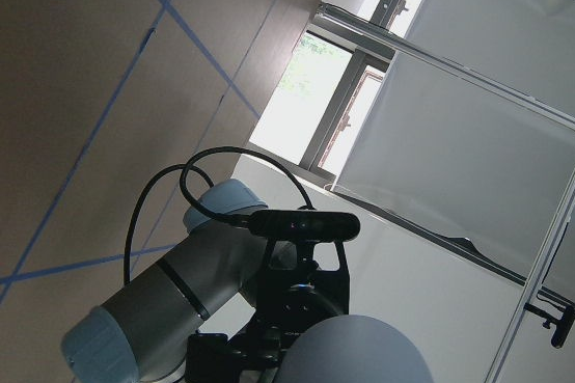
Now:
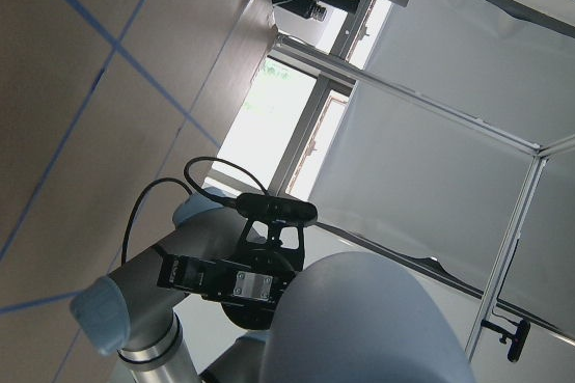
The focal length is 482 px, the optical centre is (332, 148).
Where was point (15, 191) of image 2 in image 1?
[64, 152]
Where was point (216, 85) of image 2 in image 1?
[259, 54]
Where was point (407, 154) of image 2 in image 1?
[444, 133]
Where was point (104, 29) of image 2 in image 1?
out of view
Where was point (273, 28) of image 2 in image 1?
out of view
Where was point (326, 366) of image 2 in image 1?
out of view
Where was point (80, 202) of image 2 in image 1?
[126, 167]
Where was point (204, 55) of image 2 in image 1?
[250, 21]
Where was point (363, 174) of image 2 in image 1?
[398, 153]
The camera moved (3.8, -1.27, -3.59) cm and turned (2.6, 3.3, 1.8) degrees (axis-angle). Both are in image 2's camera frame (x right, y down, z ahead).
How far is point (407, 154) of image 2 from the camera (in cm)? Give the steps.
Same point in image 1: (444, 133)
Lens distortion: small
Without the rotation = (444, 133) rotated by (-2.6, -3.3, -1.8) degrees = (415, 152)
Parallax in x = 415 - 407 = 8 px, too small to triangulate
Depth by eye ≈ 274.4 cm
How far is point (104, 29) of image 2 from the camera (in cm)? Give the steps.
Same point in image 1: out of view, so can't triangulate
Depth by eye ≈ 63.4 cm
